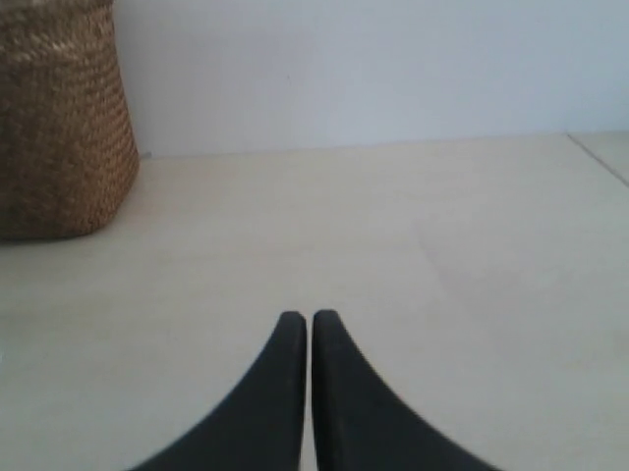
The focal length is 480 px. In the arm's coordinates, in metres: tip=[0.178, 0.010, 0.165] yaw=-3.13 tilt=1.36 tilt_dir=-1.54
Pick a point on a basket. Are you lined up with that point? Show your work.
Basket: at (69, 152)
Spot straight below the gripper: below the picture
Offset right in the picture ~ -0.243 m
Offset up in the picture ~ 0.353 m
Picture right, in the arm's axes = (cos(yaw), sin(yaw)) = (cos(-3.13), sin(-3.13)) = (-1.000, -0.012)
Picture up, in the arm's axes = (-sin(yaw), cos(yaw)) = (0.012, -1.000)
Move = offset right * picture right + offset up * picture up = -0.243 * (-1.000, -0.012) + 0.353 * (0.012, -1.000) = (0.247, -0.350) m
New position = tip + move = (0.178, 0.010) + (0.247, -0.350) = (0.425, -0.340) m
Length of the move = sqrt(0.247**2 + (-0.350)**2) = 0.428 m
Lined up (within 0.02 m)? 0.428 >= 0.02, so no
